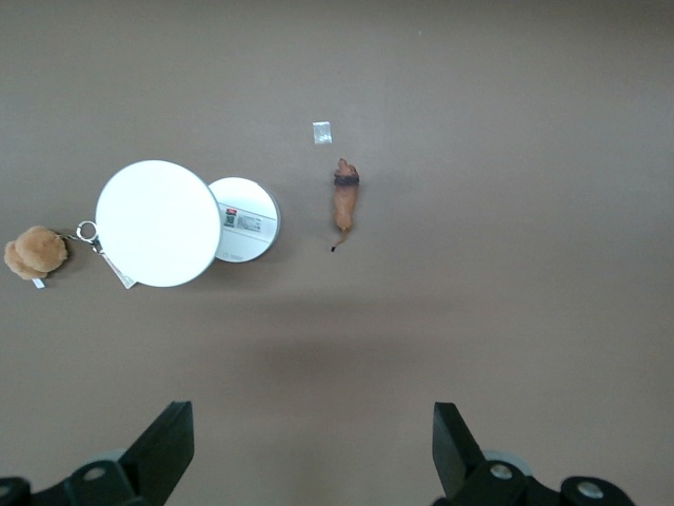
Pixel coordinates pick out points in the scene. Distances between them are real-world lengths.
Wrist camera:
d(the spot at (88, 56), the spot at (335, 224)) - 41 centimeters.
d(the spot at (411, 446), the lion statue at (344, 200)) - 41 centimeters.
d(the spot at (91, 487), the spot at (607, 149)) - 70 centimeters.
